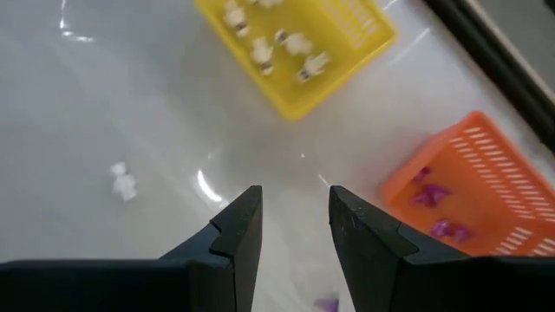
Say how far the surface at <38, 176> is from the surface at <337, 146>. approx. 11.3 inches
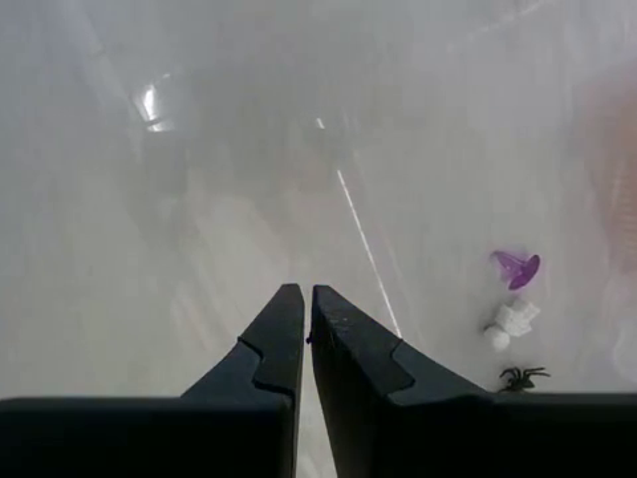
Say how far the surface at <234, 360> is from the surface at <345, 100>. approx. 6.9 inches
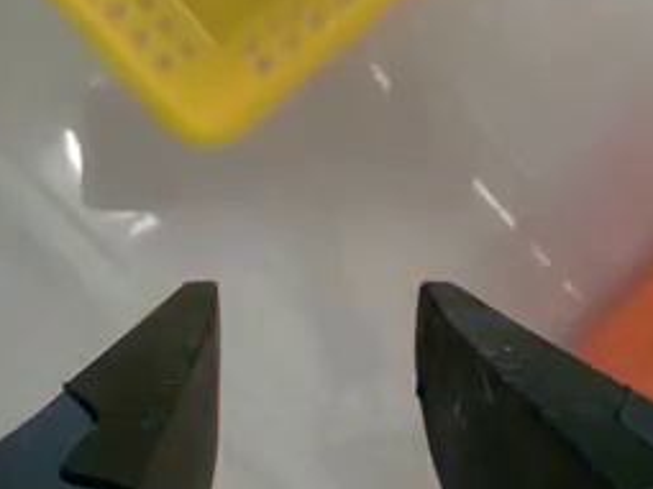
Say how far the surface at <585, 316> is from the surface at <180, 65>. approx. 5.1 inches
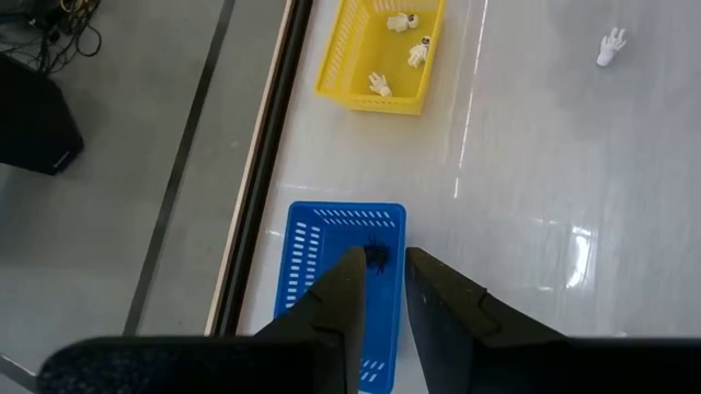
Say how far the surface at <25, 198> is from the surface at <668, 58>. approx. 110.9 inches
